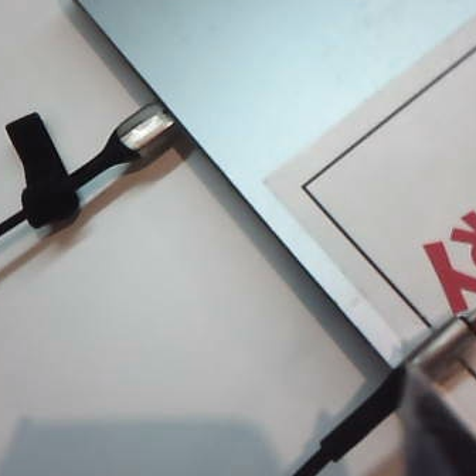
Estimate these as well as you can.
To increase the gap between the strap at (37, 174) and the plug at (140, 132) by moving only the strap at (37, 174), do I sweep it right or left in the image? Left.
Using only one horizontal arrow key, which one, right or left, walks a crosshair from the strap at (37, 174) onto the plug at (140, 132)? Right.
